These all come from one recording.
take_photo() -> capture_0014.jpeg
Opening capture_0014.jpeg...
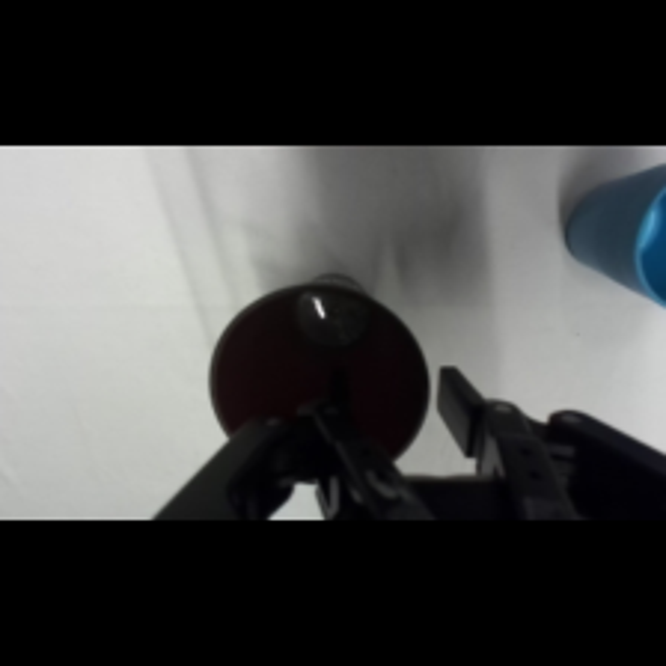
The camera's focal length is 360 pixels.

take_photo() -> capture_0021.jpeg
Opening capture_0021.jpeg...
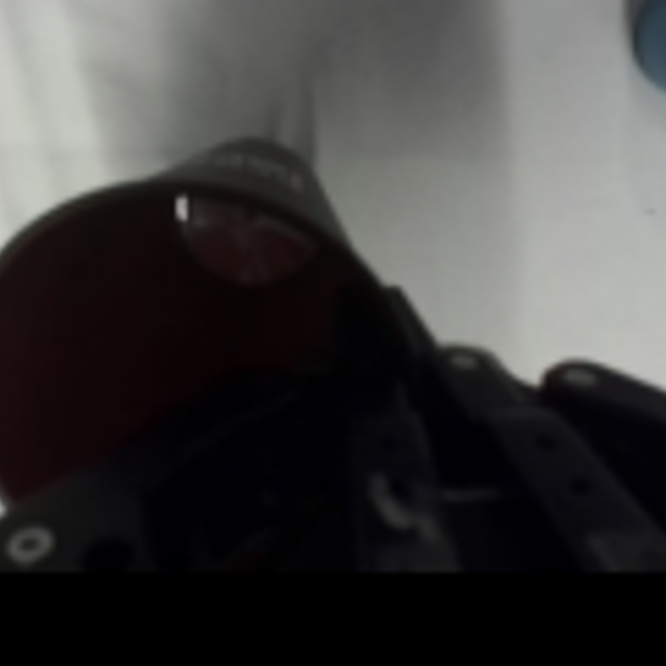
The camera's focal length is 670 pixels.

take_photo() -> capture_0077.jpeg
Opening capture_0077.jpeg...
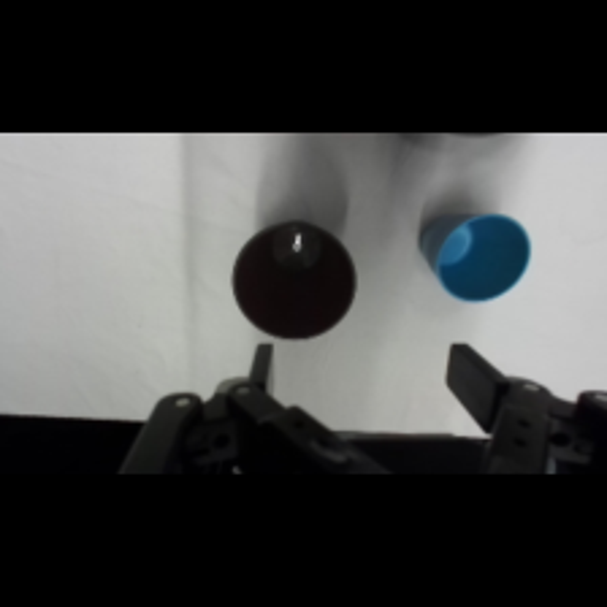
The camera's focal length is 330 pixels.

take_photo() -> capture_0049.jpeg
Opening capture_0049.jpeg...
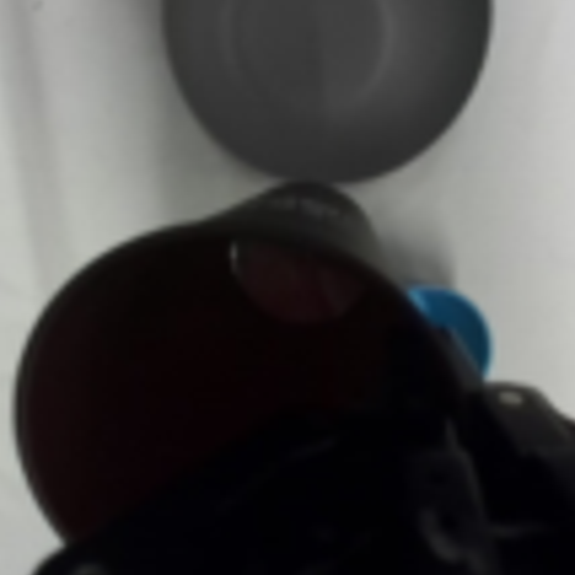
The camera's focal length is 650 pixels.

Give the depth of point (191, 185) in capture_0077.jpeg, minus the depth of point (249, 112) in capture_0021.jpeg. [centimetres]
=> 8.2 centimeters
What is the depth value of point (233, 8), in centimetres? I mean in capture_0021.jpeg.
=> ~24.2 centimeters
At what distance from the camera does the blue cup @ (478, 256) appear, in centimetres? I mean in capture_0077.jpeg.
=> ~34.5 centimeters
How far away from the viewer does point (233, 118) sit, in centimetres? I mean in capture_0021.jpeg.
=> ~26.2 centimeters
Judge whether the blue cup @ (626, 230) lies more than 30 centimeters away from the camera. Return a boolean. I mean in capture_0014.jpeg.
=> False
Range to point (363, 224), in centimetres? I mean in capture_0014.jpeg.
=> ~24.9 centimeters
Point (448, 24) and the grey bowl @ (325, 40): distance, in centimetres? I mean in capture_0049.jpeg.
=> ~7.4 centimeters
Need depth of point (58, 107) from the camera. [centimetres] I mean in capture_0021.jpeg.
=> ~25.4 centimeters
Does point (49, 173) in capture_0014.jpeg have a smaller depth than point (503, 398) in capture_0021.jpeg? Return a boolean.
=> False
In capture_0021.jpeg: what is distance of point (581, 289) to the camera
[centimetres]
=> ~31.0 centimeters
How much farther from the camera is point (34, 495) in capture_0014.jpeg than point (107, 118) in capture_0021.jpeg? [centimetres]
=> 9.1 centimeters
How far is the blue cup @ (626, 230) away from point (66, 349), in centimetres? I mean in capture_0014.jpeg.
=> ~38.9 centimeters
